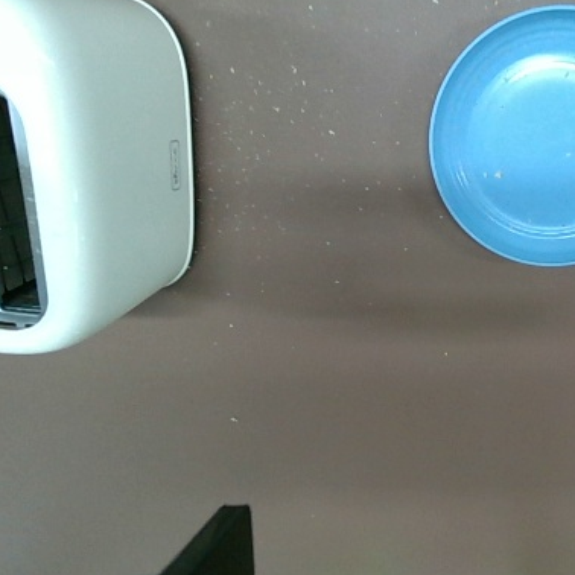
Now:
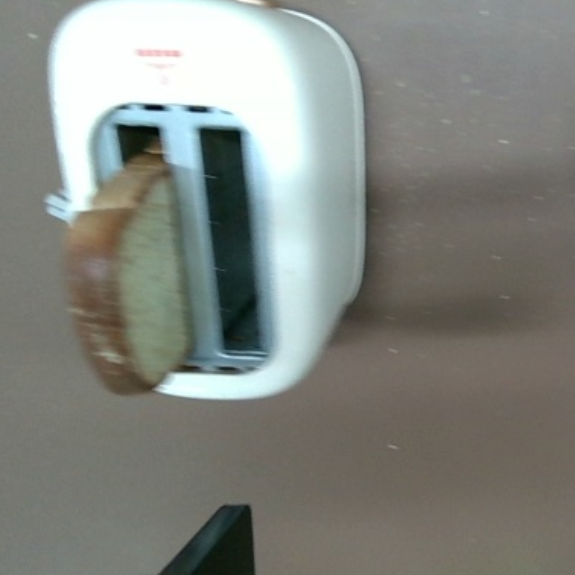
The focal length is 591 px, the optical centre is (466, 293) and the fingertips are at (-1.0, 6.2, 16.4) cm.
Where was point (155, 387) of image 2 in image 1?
out of view
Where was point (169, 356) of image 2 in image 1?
out of view
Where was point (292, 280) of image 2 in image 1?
[60, 243]
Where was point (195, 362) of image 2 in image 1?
out of view
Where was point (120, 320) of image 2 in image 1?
out of view
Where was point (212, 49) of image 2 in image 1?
out of view
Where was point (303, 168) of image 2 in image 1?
[64, 139]
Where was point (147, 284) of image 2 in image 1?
out of view
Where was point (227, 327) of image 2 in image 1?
[16, 285]
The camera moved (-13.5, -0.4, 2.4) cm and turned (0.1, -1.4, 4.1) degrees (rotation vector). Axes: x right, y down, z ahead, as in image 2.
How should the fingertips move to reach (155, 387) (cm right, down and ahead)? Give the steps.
In image 1: out of view, so can't triangulate
Estimated depth ≈ 29.2 cm
Right of the camera = (x - centre x) · depth / focal length = (155 - 466) · 29.2 / 591 = -15.4 cm
Down from the camera = (y - centre y) · depth / focal length = (387 - 293) · 29.2 / 591 = 4.6 cm
Offset = (right, down, depth) - fingertips = (-15.4, 4.6, 29.2) - (-1.0, 6.2, 16.4) = (-14.4, -1.6, 12.8) cm
Between the fingers? no
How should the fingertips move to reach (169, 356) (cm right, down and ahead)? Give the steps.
In image 1: out of view, so can't triangulate
Estimated depth ≈ 30.5 cm
Right of the camera = (x - centre x) · depth / focal length = (169 - 466) · 30.5 / 591 = -15.3 cm
Down from the camera = (y - centre y) · depth / focal length = (356 - 293) · 30.5 / 591 = 3.3 cm
Offset = (right, down, depth) - fingertips = (-15.3, 3.3, 30.5) - (-1.0, 6.2, 16.4) = (-14.3, -2.9, 14.1) cm
Between the fingers? no
